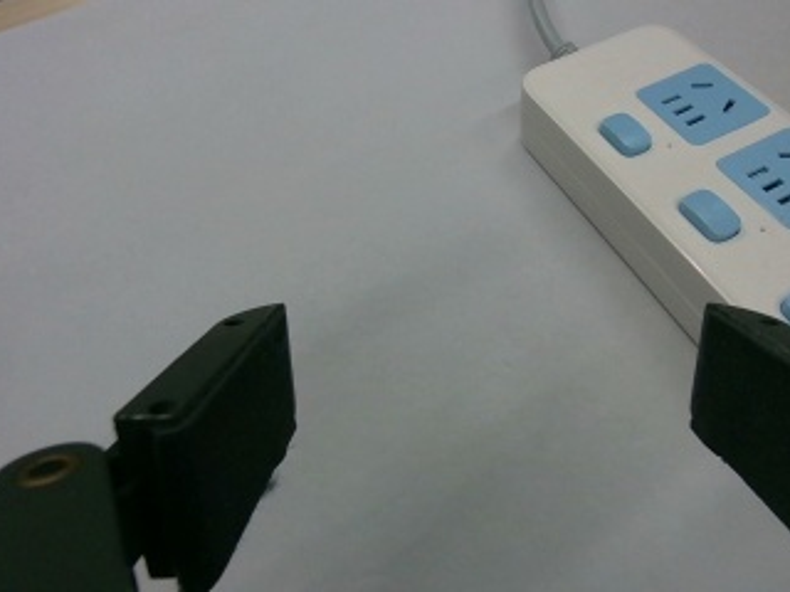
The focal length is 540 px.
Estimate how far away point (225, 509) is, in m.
0.07
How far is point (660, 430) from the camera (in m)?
0.16
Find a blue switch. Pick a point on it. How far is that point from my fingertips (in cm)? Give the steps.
Where the fingertips would meet: pixel (497, 331), depth ≈ 11.4 cm
Blue switch: pixel (709, 215), depth ≈ 16.2 cm
Forward = object depth − fingertip depth = 16.2 − 11.4 = 4.8 cm
Right of the fingertips ≈ 6.8 cm
Down from the fingertips ≈ -3.2 cm
Straight-line distance = √(forward² + right² + down²) = √(4.8² + 6.8² + (-3.2)²) = 8.9 cm
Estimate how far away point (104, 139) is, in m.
0.25
